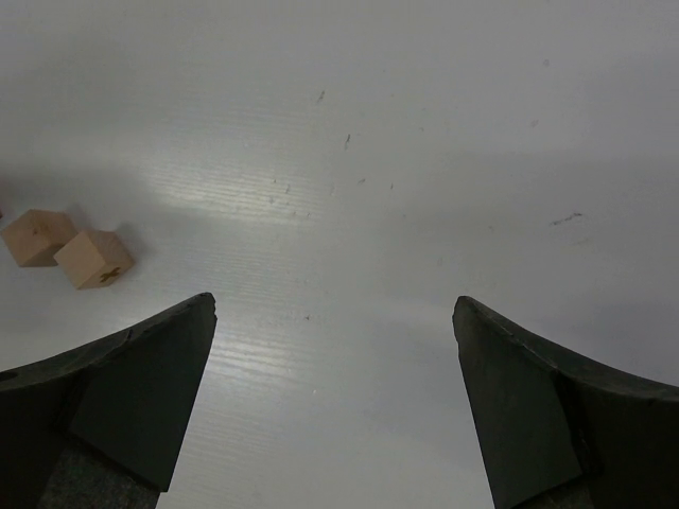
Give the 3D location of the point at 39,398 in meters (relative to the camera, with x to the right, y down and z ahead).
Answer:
(-0.050, 0.024, 0.067)

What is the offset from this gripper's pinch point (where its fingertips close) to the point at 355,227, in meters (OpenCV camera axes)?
(0.011, -0.035, 0.130)

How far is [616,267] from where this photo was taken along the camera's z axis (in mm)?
257

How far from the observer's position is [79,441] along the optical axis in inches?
3.01

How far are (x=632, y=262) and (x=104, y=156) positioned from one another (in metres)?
0.368

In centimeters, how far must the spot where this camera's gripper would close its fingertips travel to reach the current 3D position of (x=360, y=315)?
13.2

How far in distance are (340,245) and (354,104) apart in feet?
0.314

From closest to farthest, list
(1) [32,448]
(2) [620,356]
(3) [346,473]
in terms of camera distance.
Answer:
(1) [32,448], (2) [620,356], (3) [346,473]

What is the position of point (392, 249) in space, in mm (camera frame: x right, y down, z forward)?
(29, -2, 276)

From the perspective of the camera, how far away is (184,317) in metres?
0.124

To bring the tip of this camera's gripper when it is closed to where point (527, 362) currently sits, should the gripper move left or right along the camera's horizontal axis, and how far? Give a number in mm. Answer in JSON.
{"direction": "right", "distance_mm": 43}

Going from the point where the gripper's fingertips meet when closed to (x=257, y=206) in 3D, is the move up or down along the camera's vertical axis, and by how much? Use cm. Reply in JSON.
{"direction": "up", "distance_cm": 5.0}

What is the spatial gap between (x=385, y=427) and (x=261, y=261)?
5.49 inches

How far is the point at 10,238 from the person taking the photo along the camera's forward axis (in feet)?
0.926

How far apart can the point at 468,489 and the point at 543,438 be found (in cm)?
22.5

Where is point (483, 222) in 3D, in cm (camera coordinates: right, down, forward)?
(8.7, -1.9, 26.8)

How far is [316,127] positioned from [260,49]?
0.230 ft

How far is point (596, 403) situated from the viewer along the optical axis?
0.063 m

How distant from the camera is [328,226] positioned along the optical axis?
11.10 inches

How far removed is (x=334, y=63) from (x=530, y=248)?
17.9 cm

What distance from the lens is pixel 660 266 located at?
254mm

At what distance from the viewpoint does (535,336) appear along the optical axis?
0.104 m

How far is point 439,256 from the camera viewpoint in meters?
0.272

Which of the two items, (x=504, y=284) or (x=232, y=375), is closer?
(x=504, y=284)

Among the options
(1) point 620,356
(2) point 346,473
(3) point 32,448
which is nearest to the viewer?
(3) point 32,448

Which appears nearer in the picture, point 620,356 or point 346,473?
point 620,356

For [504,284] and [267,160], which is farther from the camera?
[267,160]
